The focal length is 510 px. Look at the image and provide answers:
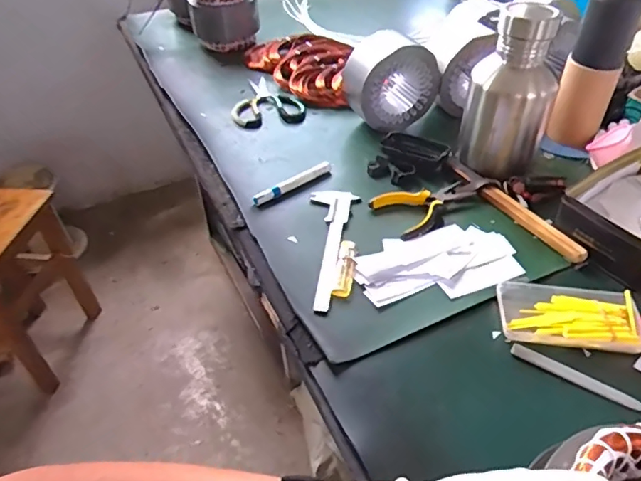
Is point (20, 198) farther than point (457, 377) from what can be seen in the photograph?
Yes

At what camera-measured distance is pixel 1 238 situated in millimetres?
1170

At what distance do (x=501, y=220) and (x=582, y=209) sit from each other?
10.3 centimetres

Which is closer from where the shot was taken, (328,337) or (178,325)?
(328,337)

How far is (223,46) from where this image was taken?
1.13 metres

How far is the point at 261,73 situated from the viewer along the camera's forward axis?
3.519 feet

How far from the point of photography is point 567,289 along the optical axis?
60.1cm

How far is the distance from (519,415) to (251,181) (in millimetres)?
476

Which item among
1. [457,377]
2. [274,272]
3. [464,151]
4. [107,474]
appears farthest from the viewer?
[464,151]

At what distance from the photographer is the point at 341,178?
801mm

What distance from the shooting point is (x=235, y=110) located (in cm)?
95.3

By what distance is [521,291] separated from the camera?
0.60m

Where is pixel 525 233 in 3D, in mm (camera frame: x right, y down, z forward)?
(279, -9, 692)

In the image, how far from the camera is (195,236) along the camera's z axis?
5.887 feet

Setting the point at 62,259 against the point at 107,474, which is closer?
the point at 107,474

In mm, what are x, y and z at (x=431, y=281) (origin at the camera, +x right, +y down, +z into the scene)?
(135, 50, 621)

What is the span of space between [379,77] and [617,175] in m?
0.39

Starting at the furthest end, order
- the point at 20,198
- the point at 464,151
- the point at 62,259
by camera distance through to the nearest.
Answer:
the point at 62,259, the point at 20,198, the point at 464,151

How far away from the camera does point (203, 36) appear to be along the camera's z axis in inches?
44.63

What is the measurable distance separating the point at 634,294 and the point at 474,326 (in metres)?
0.20

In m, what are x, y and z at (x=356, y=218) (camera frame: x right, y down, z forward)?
(0.051, -0.032, 0.720)

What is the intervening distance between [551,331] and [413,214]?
24.3cm

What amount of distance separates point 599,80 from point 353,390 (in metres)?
0.65
